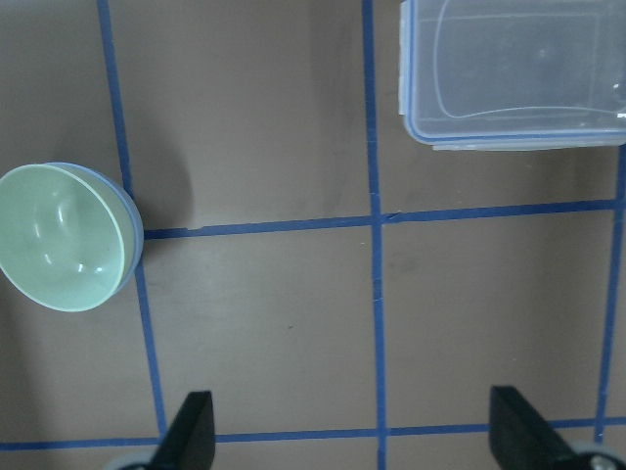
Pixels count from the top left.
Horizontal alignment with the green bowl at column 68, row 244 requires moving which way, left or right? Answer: Left
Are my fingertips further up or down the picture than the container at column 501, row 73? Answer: Down
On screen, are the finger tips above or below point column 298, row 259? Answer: Below
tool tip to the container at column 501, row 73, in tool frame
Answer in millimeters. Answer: Right: 134 millimeters, up: 162 millimeters and forward: 217 millimeters
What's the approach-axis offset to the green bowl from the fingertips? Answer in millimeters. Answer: 302 millimeters
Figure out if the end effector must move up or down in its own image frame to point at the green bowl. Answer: Up
